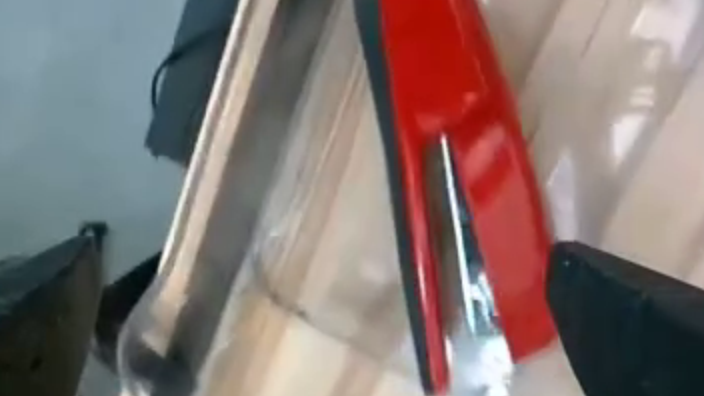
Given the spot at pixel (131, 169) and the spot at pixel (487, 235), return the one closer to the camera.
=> The spot at pixel (487, 235).
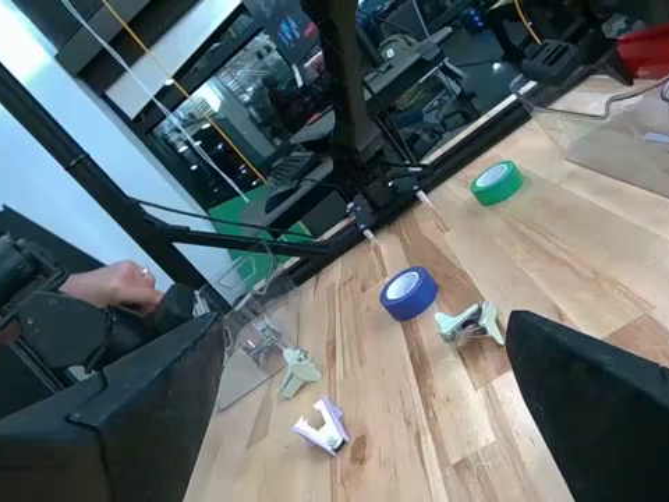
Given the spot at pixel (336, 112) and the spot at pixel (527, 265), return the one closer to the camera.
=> The spot at pixel (527, 265).
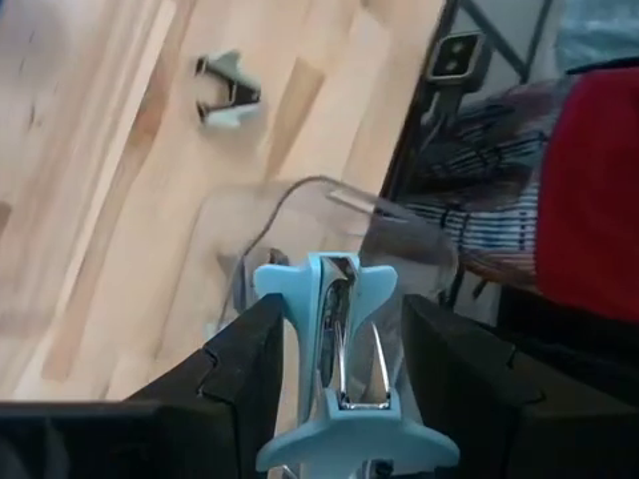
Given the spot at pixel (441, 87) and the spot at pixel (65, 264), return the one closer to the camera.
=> The spot at pixel (65, 264).
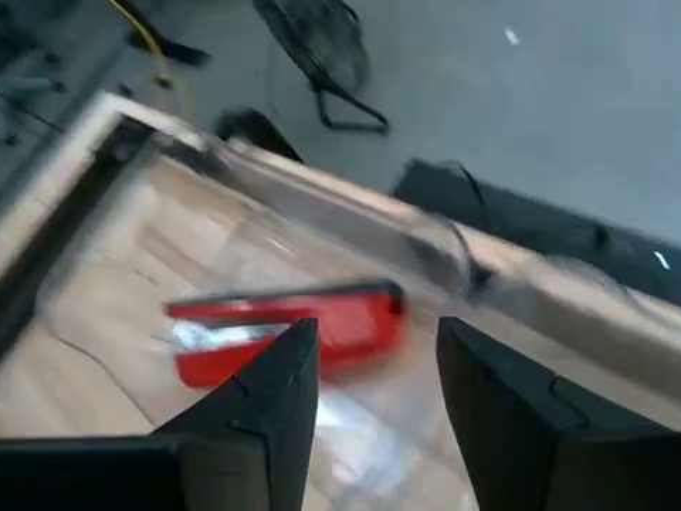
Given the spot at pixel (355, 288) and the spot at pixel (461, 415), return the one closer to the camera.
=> The spot at pixel (461, 415).
